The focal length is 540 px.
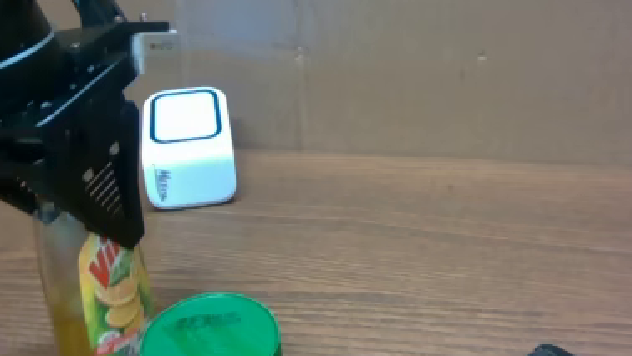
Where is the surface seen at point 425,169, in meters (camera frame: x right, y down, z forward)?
(0.116, -0.009, 0.600)

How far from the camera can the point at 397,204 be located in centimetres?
53.2

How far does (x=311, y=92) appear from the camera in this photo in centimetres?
62.9

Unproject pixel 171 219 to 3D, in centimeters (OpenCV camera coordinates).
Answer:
(-14.1, 4.1, 51.8)

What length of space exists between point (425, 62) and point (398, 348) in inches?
13.02

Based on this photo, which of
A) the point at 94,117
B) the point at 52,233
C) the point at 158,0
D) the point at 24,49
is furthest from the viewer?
the point at 158,0

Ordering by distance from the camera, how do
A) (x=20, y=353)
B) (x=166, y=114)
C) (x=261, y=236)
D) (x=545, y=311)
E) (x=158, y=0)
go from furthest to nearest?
(x=158, y=0) > (x=166, y=114) > (x=261, y=236) > (x=545, y=311) > (x=20, y=353)

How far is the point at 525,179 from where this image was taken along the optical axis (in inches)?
22.54

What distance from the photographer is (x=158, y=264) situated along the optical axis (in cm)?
44.8

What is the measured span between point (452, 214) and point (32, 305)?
0.367 metres

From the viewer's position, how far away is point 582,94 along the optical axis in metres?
0.569

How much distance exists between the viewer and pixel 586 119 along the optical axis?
58.0 centimetres

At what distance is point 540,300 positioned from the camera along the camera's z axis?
403mm

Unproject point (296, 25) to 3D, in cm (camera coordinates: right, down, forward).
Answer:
(-2.2, -16.8, 59.8)

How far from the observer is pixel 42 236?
0.269 m

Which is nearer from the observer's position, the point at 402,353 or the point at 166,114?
the point at 402,353

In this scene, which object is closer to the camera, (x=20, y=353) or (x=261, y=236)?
(x=20, y=353)

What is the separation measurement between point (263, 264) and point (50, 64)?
25.6cm

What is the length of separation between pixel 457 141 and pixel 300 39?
8.18 inches

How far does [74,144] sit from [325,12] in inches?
15.92

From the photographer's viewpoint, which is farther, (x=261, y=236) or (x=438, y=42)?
(x=438, y=42)

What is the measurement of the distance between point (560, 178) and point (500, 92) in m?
0.105

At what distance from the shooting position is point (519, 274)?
1.409 ft
